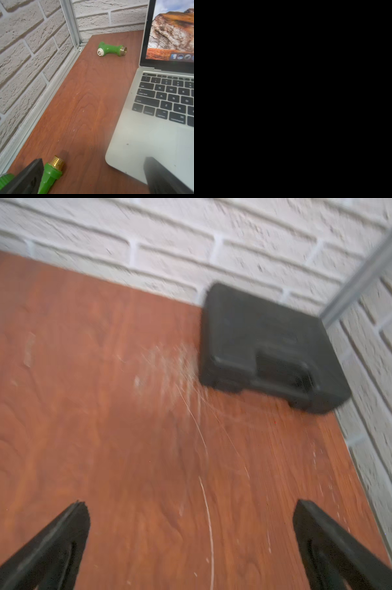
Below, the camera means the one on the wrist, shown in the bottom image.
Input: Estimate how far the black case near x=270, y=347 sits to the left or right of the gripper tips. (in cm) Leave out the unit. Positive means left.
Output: -11.6
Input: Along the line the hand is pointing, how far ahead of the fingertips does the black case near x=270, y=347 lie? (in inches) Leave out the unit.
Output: 10.8
